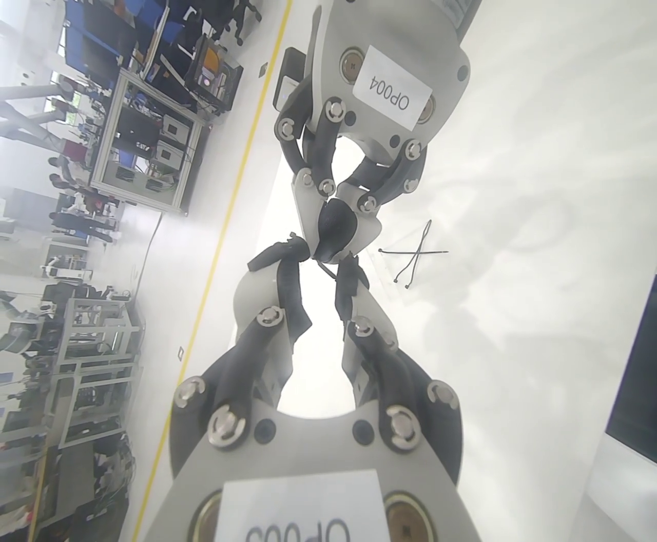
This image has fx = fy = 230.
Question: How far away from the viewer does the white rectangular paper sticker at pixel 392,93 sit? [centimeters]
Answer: It's about 10.4 cm away.

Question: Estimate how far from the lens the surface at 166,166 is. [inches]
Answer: It's 109.2 in away.

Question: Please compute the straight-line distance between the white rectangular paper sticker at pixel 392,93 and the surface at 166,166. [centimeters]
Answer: About 344.6 cm, straight-line.

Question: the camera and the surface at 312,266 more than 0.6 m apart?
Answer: No

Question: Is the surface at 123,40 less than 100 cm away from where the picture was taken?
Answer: No

